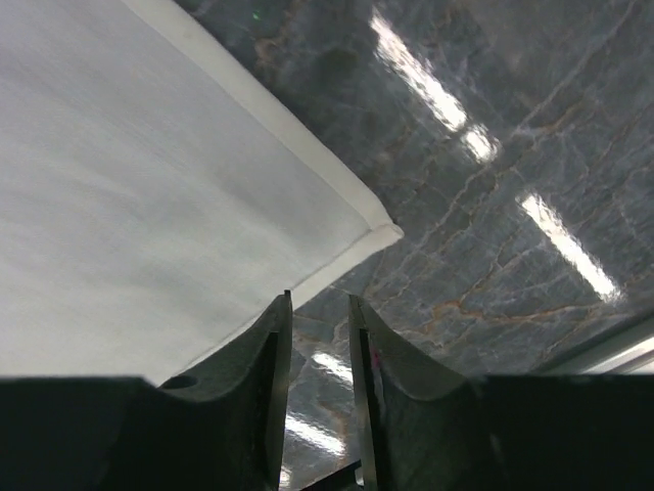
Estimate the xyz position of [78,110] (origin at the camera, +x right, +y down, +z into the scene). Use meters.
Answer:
(-0.084, -0.046, 0.135)

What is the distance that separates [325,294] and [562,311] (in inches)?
4.61

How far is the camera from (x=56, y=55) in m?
0.125

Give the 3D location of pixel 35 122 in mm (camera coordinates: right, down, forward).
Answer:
(-100, -43, 137)

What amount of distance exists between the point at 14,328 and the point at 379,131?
0.197 meters

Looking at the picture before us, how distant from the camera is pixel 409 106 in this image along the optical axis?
13.6 centimetres

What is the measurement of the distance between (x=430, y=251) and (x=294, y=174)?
67mm

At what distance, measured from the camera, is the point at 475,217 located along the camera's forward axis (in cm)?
16.2

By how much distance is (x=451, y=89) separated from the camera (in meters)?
0.133

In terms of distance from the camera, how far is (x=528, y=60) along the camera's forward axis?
0.129m

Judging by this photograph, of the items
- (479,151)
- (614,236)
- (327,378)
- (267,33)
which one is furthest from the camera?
(327,378)

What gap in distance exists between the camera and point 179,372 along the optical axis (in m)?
0.215

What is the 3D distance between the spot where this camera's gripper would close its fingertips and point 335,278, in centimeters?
3.2

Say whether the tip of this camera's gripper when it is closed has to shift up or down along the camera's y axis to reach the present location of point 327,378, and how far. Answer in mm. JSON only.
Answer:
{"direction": "down", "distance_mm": 52}

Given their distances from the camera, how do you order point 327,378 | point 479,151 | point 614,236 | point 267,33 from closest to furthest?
point 267,33 → point 479,151 → point 614,236 → point 327,378

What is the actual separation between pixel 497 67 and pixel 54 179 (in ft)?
0.534

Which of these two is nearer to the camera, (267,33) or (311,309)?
(267,33)

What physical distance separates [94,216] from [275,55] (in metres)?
0.096

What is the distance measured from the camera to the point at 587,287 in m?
0.186

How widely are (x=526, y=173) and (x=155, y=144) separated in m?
0.138

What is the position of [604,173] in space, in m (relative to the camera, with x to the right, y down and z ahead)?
(0.107, -0.028, 0.152)

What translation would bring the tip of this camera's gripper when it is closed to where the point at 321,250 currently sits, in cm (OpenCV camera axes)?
(0.0, -1.9, 2.1)

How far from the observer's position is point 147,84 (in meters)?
0.131

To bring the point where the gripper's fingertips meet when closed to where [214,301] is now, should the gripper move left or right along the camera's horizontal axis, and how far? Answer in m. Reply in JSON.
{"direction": "left", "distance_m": 0.050}

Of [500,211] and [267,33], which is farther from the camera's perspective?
[500,211]

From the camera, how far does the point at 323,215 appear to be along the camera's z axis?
160 mm
